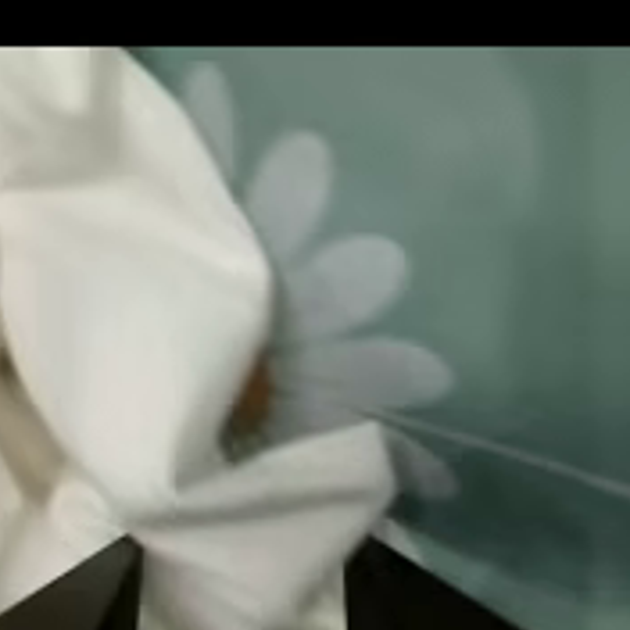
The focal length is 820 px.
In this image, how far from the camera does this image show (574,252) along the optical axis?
0.127 m

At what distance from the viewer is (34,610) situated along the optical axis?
13.5cm

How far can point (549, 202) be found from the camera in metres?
0.126

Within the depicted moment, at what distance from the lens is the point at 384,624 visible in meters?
0.157

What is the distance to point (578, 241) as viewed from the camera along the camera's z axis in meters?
0.126

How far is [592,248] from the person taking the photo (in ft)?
0.409

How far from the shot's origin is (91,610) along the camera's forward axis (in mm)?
139

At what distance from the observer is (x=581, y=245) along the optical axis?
0.125m
